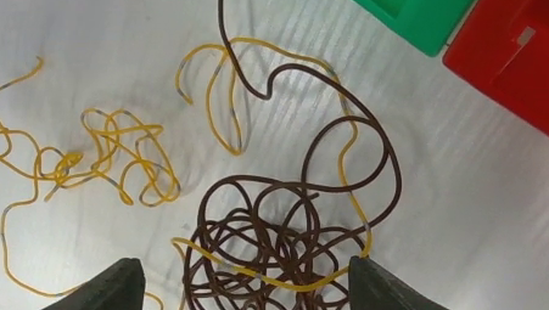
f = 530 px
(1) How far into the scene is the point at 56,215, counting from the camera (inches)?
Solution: It's about 10.4 inches away.
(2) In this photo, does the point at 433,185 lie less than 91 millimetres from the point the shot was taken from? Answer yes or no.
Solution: no
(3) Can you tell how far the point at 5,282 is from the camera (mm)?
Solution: Roughly 287 millimetres.
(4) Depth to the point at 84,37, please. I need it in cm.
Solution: The depth is 24.1 centimetres.
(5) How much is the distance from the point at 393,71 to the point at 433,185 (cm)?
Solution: About 4.3 centimetres.
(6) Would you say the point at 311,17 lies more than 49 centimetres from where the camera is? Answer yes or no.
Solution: no
